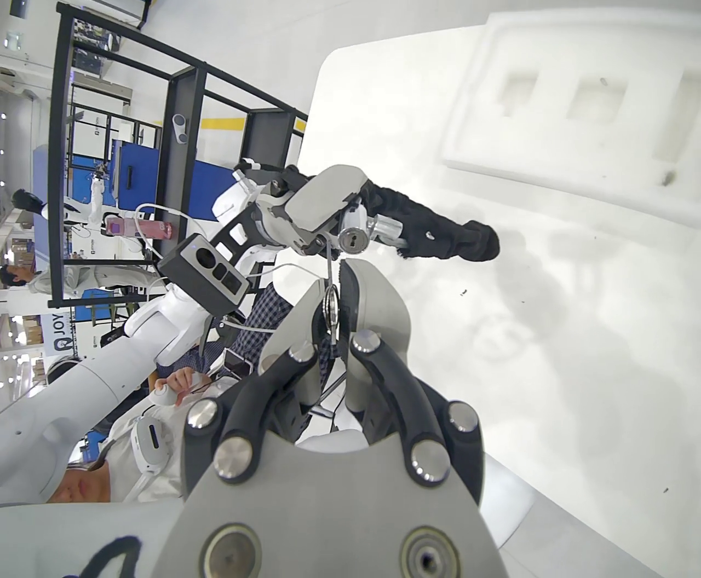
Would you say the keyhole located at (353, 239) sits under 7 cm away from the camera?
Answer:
No.
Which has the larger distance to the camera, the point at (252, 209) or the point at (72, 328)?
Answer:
The point at (72, 328) sits farther back.
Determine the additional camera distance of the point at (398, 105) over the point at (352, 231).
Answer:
About 30.4 cm.
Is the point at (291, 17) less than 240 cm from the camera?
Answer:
Yes.
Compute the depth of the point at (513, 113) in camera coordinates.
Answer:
About 32.2 cm.
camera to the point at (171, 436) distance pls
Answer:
Around 70.8 cm.
